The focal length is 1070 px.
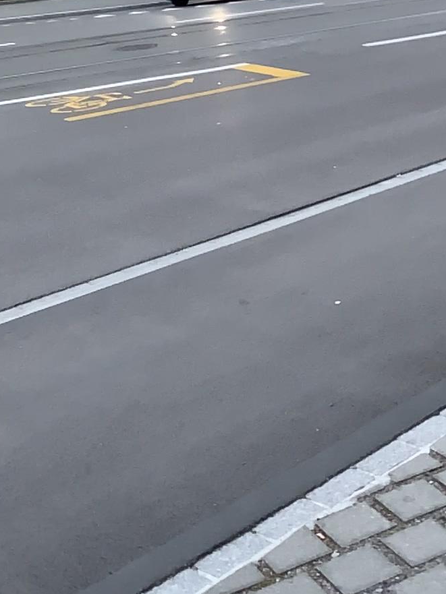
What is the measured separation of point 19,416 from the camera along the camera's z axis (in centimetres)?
406

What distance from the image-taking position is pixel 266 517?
10.3ft

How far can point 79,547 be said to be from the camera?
10.2 feet

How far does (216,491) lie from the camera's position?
331 centimetres

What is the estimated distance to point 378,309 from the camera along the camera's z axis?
4562 mm

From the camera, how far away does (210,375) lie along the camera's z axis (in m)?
4.16

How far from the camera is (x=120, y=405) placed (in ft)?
13.2

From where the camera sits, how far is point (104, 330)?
190 inches
